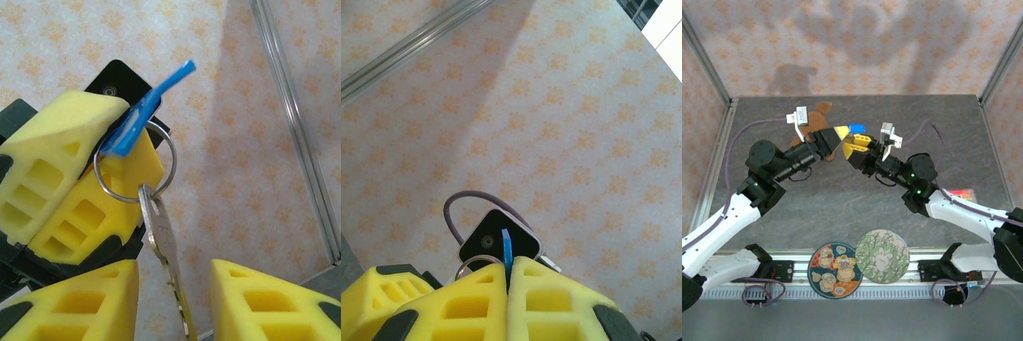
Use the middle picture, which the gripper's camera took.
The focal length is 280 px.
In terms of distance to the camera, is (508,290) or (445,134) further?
(445,134)

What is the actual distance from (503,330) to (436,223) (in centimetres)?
72.4

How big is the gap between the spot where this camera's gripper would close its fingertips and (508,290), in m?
0.022

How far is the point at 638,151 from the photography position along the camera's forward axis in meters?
0.723

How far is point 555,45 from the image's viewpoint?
2.486ft

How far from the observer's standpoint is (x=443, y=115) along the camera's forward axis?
0.764 m

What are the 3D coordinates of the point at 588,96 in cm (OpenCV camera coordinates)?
(20.3, -19.5, 74.2)

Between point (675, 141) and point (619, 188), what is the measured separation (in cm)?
18.7

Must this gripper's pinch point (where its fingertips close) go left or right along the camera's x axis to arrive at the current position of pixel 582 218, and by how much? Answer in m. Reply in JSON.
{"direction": "right", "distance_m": 0.184}

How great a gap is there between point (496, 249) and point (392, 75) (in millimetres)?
748

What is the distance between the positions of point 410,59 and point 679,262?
2.935ft

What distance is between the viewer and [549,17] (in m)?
0.764

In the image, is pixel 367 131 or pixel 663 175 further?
pixel 367 131

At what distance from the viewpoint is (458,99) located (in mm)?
765

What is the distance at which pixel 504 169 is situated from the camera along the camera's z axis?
2.446 feet

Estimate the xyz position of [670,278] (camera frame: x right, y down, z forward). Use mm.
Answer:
(399, 271, 697)

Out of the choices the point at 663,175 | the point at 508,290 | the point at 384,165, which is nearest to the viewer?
the point at 508,290

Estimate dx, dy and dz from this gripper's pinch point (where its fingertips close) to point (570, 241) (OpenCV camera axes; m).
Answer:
(0.151, 0.149, 0.628)

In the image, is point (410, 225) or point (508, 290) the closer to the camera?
point (508, 290)

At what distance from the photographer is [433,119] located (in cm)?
76.5

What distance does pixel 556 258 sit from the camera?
720 millimetres

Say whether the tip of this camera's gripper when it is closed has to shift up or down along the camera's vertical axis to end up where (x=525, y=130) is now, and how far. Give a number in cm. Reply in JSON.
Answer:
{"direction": "up", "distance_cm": 14.2}

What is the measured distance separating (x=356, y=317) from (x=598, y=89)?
0.755 metres

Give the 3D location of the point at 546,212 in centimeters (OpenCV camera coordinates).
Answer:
(9.2, 11.0, 73.1)

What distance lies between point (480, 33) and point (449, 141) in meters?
0.316

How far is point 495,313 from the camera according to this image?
0.201 ft

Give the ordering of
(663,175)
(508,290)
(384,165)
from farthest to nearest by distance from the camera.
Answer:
(384,165) > (663,175) > (508,290)
